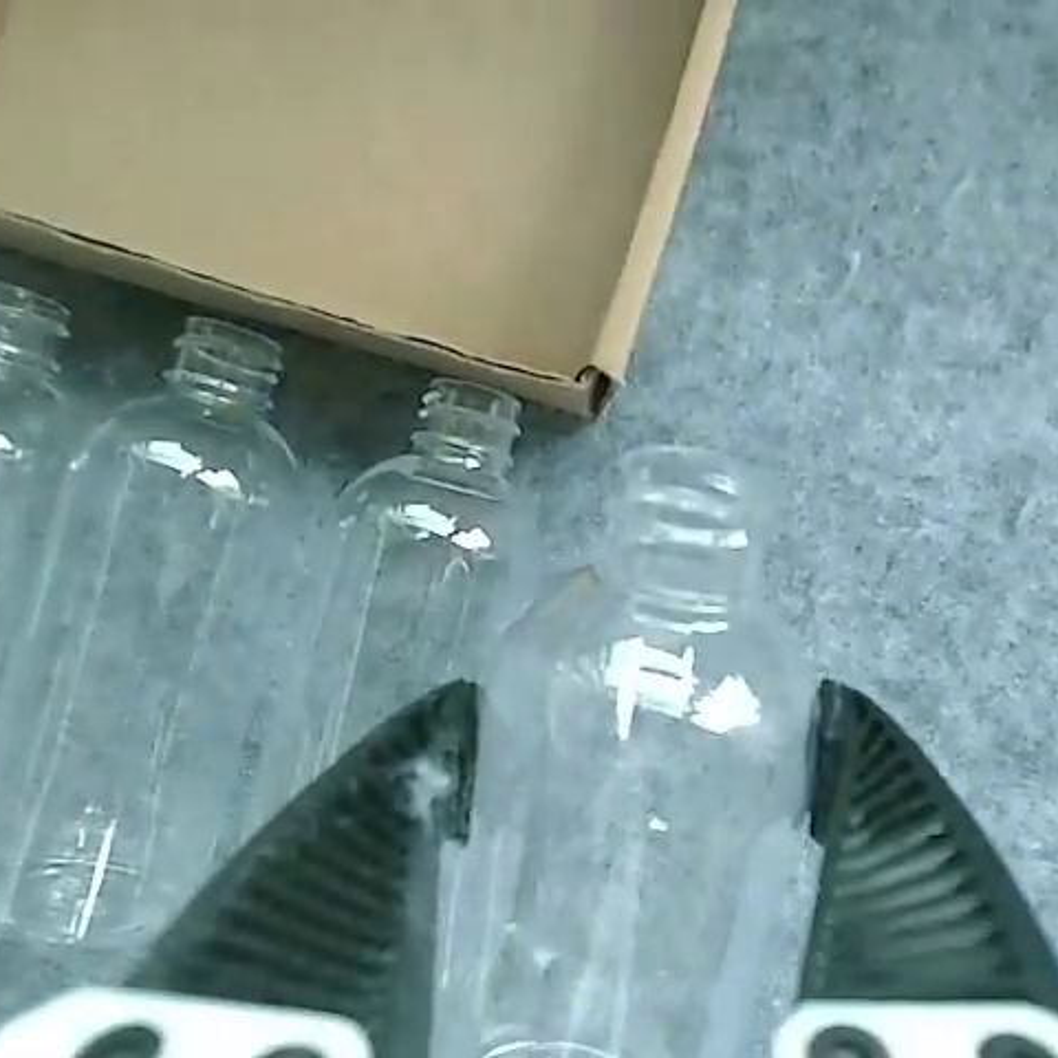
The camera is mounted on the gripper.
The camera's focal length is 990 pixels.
Query: Assuming x increases rightward, does the bottle at (150, 655) have a larger x-coordinate than the image's centre pixel?
Result: no
Query: Is it false that the bottle at (150, 655) sits left of the photo's centre?
Result: no
